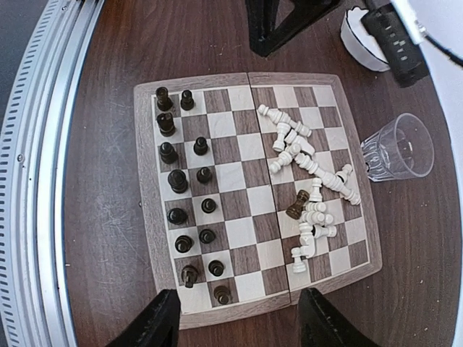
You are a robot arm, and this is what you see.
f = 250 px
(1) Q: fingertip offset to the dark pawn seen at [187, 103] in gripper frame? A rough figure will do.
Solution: left: 2 in, up: 2 in and forward: 8 in
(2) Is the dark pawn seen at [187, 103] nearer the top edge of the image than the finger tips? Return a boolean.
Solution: true
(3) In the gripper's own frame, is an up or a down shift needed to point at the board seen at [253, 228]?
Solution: down
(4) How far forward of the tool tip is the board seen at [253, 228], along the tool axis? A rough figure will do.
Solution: 6 in
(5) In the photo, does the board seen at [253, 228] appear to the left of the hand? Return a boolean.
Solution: false
